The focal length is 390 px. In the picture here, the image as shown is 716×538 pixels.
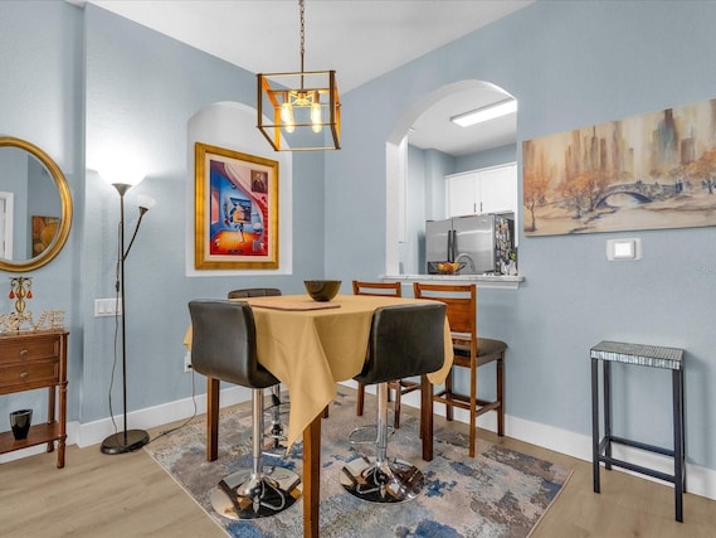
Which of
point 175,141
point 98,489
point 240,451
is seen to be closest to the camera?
point 98,489

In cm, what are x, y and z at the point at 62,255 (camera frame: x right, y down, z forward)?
(-194, -9, 247)

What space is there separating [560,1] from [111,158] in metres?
3.09

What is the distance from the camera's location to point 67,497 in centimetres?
187

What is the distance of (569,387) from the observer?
245 cm

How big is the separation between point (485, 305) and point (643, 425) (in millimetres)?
1095

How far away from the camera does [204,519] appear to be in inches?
67.1

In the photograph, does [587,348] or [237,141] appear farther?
[237,141]

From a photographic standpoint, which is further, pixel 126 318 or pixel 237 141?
pixel 237 141

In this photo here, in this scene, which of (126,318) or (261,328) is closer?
(261,328)

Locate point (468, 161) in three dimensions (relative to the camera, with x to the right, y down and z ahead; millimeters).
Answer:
(1717, -1667, 6143)

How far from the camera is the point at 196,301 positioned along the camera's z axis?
1.72 metres

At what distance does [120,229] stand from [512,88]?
286cm

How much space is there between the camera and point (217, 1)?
255cm

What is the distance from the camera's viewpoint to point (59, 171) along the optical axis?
8.02ft

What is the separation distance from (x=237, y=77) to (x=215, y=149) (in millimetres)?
678

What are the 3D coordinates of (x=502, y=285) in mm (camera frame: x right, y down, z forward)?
(998, 114, 2739)

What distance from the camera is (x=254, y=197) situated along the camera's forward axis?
3549mm

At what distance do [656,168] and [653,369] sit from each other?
1073 mm

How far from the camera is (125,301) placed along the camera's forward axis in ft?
8.72

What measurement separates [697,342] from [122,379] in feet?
11.2

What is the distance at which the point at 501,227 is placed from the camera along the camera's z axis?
5.12m

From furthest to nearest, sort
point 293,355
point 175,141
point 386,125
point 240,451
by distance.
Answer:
point 386,125
point 175,141
point 240,451
point 293,355
